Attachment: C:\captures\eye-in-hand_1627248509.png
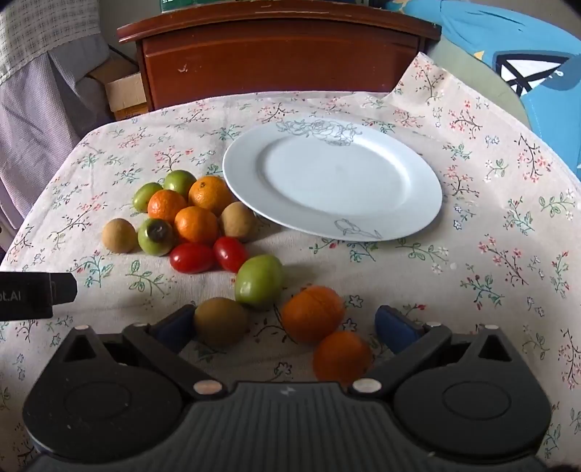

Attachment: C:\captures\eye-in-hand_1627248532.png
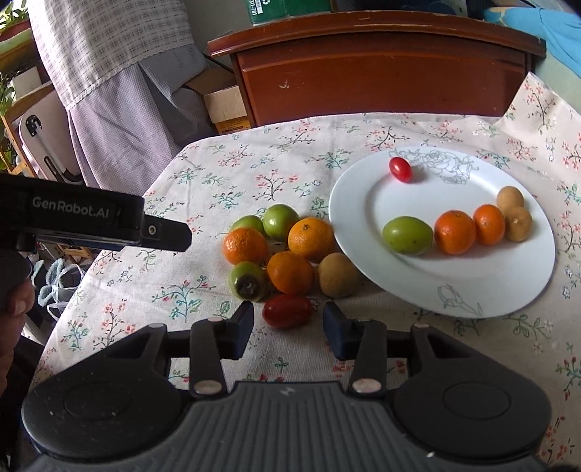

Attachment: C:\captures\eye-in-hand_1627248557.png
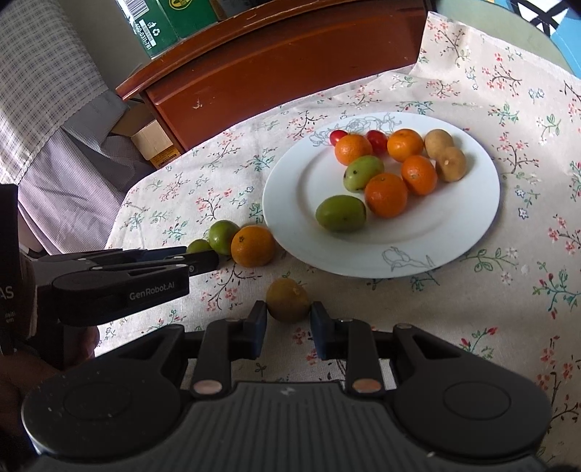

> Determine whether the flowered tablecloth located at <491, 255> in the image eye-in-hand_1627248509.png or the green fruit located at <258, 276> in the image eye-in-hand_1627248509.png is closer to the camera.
The green fruit
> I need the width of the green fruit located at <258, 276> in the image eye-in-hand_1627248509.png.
2.8 centimetres
